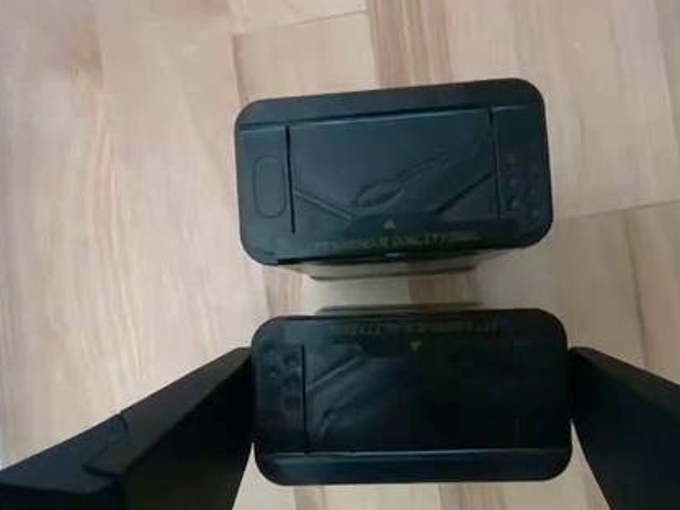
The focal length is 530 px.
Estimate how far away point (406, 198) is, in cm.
9.2
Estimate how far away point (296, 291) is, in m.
0.18
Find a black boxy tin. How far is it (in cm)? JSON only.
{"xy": [394, 175], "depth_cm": 9.2}
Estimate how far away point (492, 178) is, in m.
0.09
